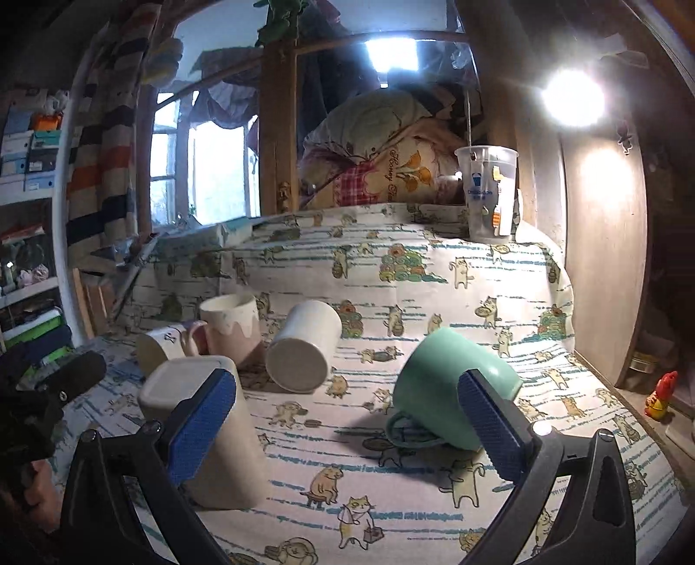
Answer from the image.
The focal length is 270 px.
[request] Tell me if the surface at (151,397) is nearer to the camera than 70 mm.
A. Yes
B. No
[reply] B
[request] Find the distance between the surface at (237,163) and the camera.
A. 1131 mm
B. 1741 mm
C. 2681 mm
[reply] B
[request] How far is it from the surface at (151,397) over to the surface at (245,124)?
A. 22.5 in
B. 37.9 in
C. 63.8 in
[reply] B
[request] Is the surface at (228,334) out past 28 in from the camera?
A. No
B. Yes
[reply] A
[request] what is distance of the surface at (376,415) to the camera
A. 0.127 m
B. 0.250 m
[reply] B
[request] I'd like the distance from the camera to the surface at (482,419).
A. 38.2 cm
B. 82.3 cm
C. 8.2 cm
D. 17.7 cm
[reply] C
